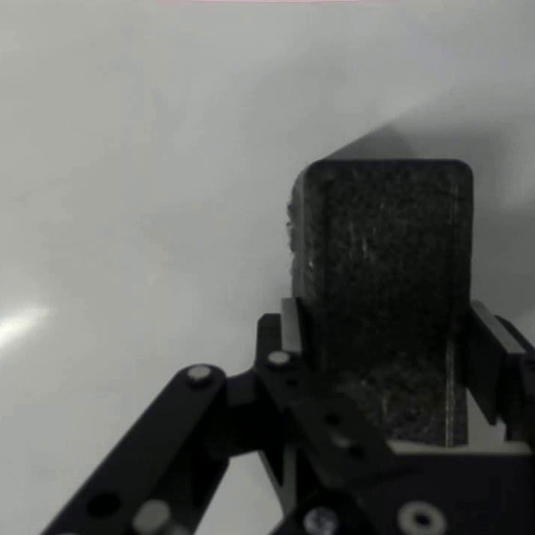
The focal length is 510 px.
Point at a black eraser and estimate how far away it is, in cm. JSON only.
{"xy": [388, 237], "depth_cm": 14.5}
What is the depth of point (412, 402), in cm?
14.9
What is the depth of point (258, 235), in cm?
17.4
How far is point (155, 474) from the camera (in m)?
0.088
